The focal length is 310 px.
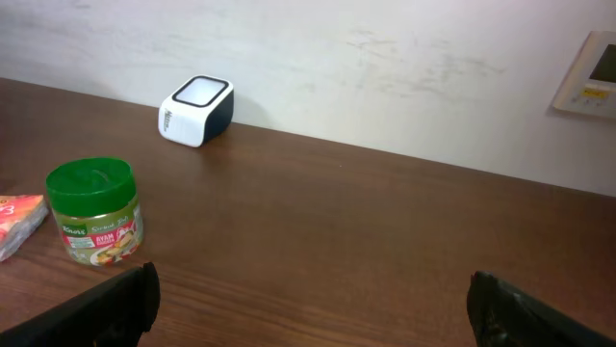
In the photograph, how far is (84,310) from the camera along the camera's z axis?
0.069 metres

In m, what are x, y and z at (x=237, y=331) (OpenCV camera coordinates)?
(-0.057, 0.132, 0.259)

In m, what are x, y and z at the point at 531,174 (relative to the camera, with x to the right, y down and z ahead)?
(0.443, 0.005, 0.605)

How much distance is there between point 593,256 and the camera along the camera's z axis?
1.385 feet

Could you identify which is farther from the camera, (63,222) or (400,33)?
(400,33)

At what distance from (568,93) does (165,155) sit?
2.220 ft

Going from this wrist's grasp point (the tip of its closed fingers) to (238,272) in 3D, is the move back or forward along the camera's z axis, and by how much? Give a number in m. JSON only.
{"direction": "forward", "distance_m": 0.217}

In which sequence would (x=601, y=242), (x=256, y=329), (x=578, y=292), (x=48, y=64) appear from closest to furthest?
1. (x=256, y=329)
2. (x=578, y=292)
3. (x=601, y=242)
4. (x=48, y=64)

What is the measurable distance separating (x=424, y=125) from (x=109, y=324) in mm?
599

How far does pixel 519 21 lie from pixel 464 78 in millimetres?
110

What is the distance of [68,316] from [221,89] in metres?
0.528

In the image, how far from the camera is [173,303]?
0.894 ft

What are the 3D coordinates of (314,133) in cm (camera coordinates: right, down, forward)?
(1.8, -7.9, 63.5)

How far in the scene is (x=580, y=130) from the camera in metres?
0.553

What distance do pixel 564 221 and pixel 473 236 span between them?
0.646ft

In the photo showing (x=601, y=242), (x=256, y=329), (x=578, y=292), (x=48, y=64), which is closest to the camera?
(x=256, y=329)

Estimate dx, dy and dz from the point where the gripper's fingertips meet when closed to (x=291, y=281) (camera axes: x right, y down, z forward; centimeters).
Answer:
(-1.4, 7.4, 21.6)

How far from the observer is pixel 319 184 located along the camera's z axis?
1.584ft

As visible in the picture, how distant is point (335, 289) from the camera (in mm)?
310

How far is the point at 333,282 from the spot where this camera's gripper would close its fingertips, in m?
0.238

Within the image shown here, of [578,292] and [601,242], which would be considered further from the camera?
[601,242]

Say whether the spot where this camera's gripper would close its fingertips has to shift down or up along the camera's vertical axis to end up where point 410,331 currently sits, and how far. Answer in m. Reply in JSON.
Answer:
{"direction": "down", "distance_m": 0.110}

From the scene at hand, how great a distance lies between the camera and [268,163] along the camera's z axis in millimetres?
515

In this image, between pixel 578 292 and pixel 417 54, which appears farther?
pixel 417 54

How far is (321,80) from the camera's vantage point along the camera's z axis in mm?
583

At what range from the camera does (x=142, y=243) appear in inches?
12.90

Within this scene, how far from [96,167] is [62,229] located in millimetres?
61
